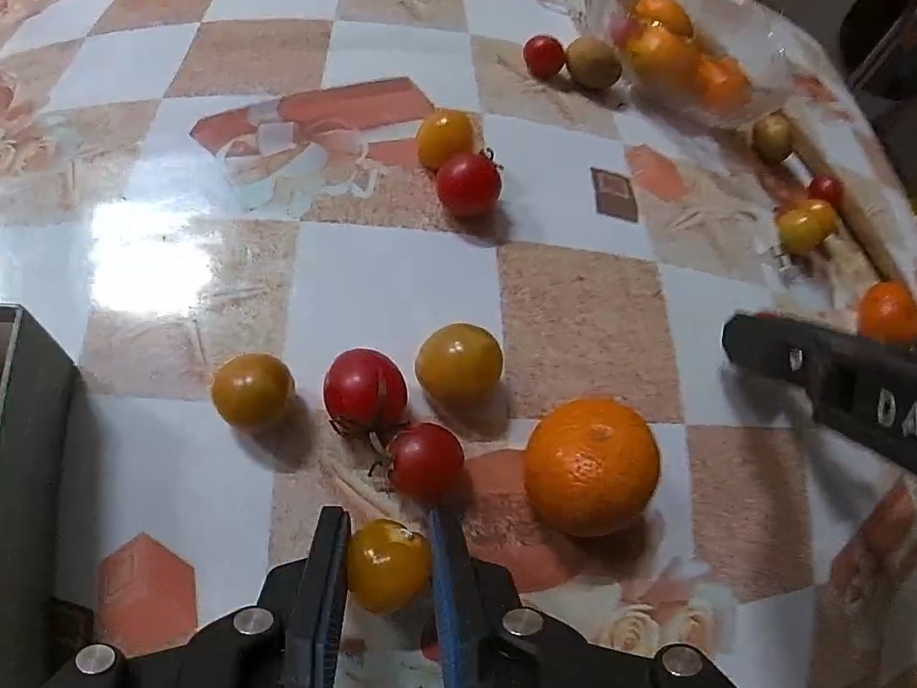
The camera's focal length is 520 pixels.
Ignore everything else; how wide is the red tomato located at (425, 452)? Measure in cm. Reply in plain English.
Probably around 2.0 cm.
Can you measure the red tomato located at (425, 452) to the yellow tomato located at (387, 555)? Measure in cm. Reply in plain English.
~2.9 cm
